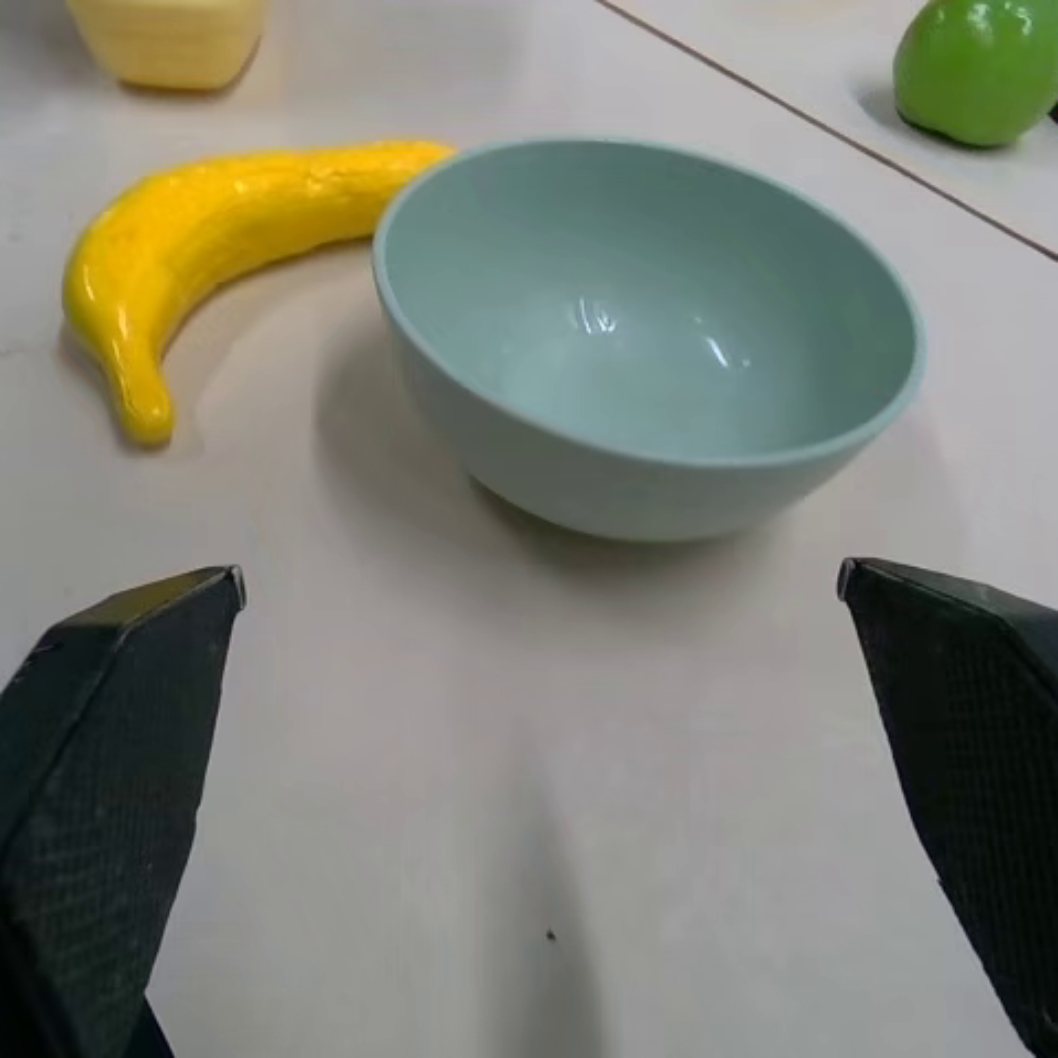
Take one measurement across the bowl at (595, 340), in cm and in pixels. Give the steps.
Physical size: about 12.6 cm
Edges: (395, 340), (924, 340)
Size in pixels = 924 - 395 = 529 px
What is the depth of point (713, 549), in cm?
22.9
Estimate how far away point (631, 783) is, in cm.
18.7
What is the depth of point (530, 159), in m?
0.242
